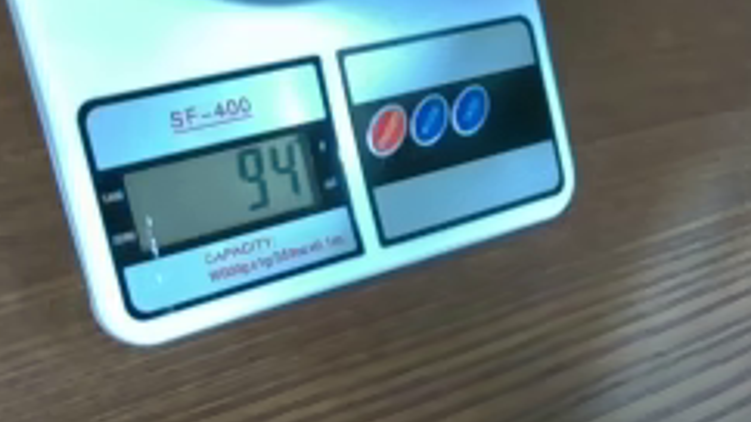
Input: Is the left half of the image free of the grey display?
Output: no
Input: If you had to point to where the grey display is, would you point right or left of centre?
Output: left
